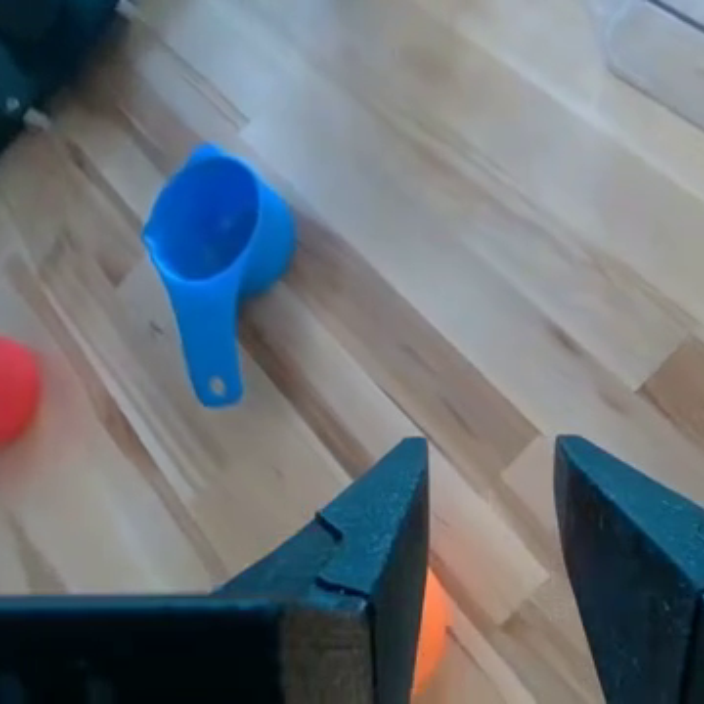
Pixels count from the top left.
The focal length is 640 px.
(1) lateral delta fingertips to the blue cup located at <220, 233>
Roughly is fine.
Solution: Estimate: 0.15 m left.
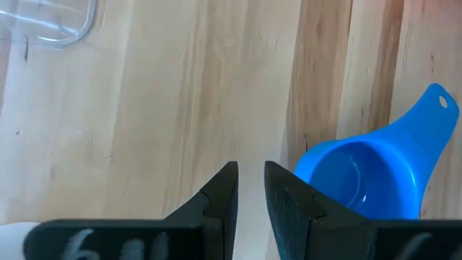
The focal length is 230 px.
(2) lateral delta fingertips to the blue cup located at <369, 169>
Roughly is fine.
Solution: Estimate: 0.10 m right.
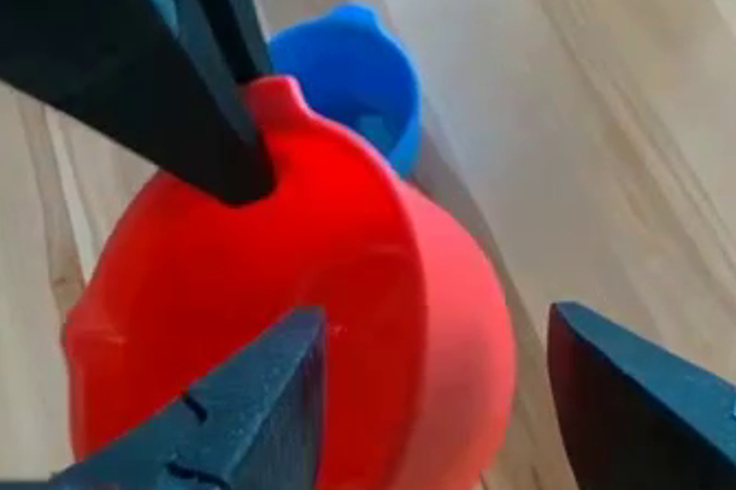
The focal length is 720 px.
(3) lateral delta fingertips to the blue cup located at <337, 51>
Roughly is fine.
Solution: Estimate: 0.03 m left.
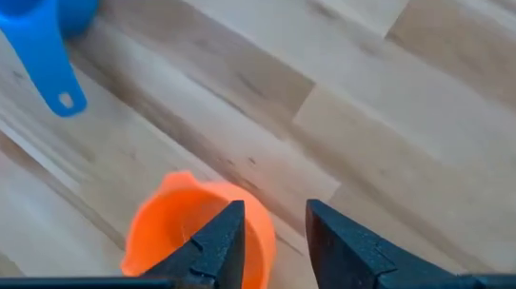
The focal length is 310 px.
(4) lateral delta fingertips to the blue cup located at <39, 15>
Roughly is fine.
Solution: Estimate: 0.15 m left.
